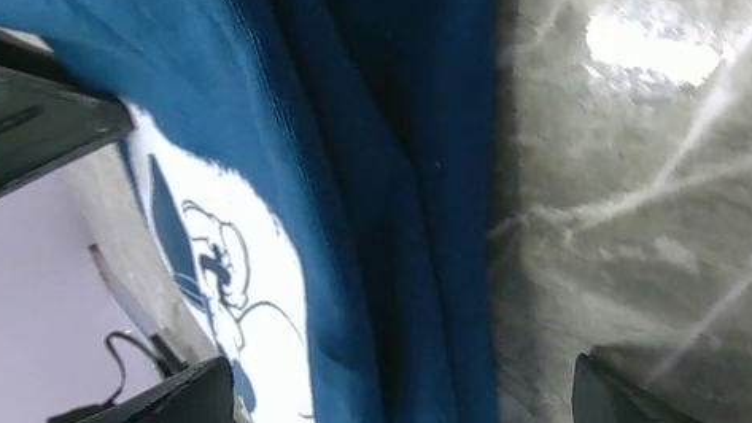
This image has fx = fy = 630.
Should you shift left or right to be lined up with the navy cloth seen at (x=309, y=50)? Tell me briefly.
Measured against the claw, the navy cloth seen at (x=309, y=50) lies left.
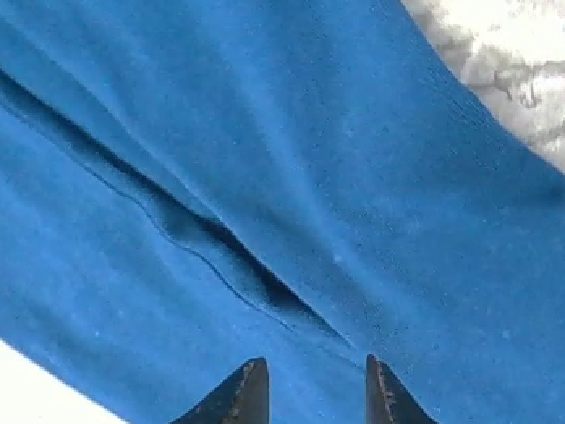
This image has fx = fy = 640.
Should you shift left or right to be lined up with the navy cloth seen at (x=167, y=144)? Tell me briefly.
Measured against the claw, the navy cloth seen at (x=167, y=144) lies left.
